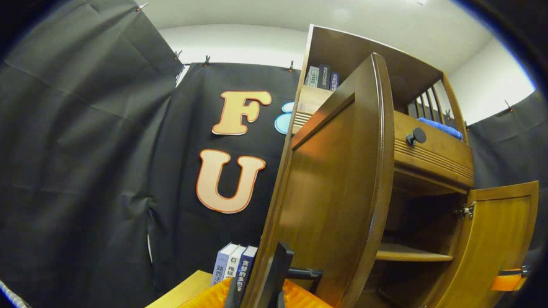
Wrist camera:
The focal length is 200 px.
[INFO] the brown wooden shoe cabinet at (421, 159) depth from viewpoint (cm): 38.1
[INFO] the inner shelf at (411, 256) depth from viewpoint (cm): 32.1
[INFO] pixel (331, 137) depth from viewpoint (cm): 24.8
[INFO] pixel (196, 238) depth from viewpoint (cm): 83.0
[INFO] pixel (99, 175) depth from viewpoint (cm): 54.0
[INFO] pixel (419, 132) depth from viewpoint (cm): 36.1
